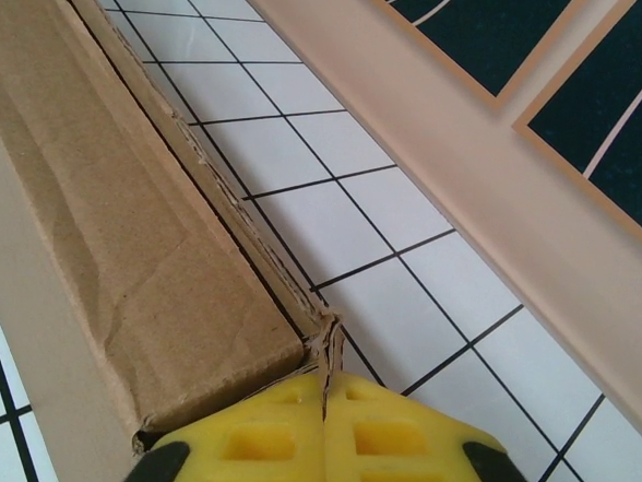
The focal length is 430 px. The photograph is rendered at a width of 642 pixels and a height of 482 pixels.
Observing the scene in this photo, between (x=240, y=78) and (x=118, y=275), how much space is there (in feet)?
1.392

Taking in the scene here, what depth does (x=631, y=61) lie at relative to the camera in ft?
1.141

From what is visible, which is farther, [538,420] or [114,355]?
[538,420]

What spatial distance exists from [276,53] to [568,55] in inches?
13.34

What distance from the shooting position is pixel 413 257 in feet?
1.326

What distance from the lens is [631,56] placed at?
347 millimetres

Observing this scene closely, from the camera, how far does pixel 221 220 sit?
13.5 centimetres

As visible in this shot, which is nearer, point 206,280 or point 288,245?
point 206,280

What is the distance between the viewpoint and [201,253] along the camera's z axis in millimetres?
124

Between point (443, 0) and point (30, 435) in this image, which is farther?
point (443, 0)

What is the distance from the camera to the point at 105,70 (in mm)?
158

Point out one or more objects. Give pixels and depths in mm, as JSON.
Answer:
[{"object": "box", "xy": [109, 223], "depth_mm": 120}]

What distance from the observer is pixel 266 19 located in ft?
2.015

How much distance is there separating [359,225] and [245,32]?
334 millimetres

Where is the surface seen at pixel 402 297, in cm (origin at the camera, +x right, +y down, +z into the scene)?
(6.9, 4.8, 36.6)

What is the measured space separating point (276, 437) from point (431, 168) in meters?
0.469

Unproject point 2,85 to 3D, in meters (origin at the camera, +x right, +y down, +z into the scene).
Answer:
(-0.106, -0.052, 0.141)

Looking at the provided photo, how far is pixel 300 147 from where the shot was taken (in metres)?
0.446
